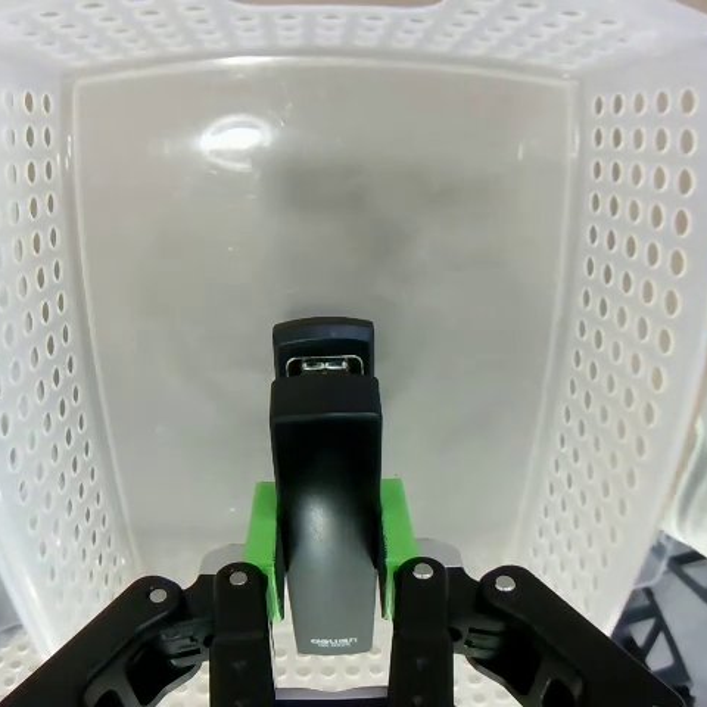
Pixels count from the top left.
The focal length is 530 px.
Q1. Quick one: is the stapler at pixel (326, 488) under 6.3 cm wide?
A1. yes

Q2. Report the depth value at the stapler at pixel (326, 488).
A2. 0.13 m

